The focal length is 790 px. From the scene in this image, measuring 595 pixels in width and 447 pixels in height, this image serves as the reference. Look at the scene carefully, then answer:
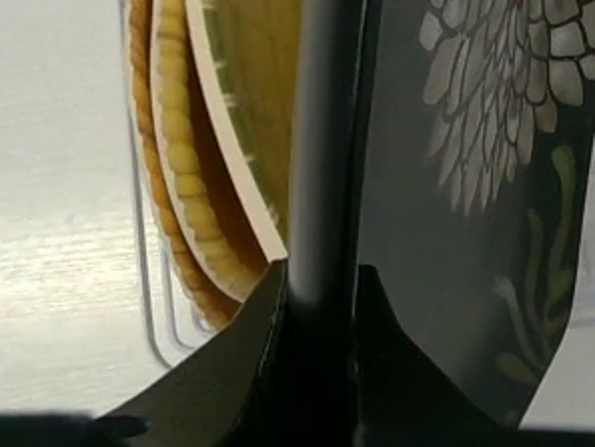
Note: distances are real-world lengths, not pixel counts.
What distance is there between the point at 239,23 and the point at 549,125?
0.10 meters

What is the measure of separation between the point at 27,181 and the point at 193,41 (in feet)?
0.81

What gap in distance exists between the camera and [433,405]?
83 mm

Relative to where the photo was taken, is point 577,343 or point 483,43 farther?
point 577,343

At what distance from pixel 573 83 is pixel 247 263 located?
115 millimetres

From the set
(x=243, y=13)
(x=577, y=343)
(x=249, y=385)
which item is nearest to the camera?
(x=249, y=385)

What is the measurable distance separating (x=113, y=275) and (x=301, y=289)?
13.34 inches

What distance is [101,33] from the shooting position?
44.7cm

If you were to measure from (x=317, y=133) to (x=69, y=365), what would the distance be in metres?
0.36

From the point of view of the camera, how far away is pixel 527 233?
22.0cm

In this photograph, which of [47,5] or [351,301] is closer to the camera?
[351,301]

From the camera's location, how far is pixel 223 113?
0.22 meters

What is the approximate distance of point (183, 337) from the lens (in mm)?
432

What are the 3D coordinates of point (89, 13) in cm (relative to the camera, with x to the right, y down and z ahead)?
(-11.8, -11.9, 44.8)

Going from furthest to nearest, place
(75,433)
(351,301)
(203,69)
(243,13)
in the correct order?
(243,13)
(203,69)
(351,301)
(75,433)

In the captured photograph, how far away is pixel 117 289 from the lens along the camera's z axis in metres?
0.43

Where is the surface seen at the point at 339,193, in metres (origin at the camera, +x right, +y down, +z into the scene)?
(0.006, -0.004, 0.110)

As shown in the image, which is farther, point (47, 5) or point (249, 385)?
point (47, 5)

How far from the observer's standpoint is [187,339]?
43.1 centimetres

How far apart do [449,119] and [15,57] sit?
0.35m

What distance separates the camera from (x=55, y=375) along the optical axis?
43.2 centimetres

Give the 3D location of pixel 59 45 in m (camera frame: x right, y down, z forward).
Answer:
(-0.134, -0.101, 0.447)

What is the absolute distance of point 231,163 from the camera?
8.72 inches
